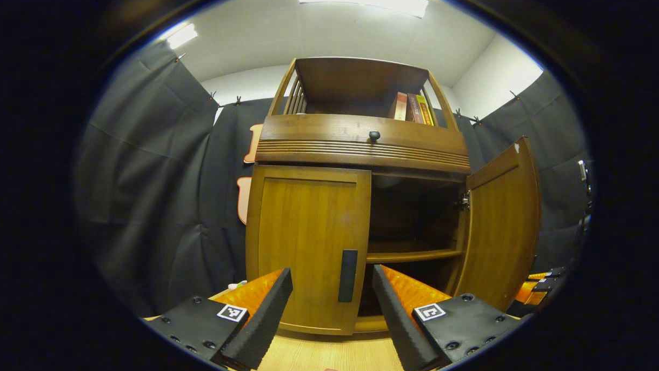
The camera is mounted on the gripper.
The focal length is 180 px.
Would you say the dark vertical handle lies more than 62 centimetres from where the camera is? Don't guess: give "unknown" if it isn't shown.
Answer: no
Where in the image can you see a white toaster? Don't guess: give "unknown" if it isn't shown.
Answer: unknown
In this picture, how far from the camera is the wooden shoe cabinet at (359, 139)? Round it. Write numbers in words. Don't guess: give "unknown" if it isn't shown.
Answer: thirty-eight centimetres
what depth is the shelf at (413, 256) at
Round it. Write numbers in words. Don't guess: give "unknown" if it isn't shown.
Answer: thirty-three centimetres
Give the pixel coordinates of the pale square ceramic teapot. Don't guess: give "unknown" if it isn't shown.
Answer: unknown
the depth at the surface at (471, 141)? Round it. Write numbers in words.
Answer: eighty-six centimetres
